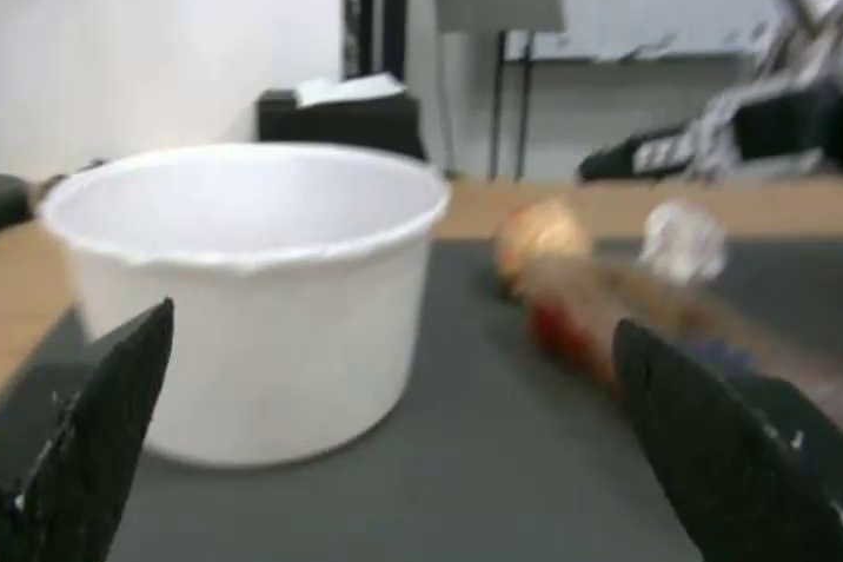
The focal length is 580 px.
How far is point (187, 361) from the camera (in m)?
0.265
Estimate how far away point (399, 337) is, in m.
0.311
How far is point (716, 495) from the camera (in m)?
0.094
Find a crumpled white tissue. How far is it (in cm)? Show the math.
Location: (683, 240)
Opposite edges: (643, 236), (725, 251)
Size in pixels = sqrt((725 - 643)^2 + (251 - 236)^2) = 83 px
True size: about 6.5 cm
Distance from the camera = focal length * true size / size in pixels = 580 * 6.5 / 83 = 45.4 cm
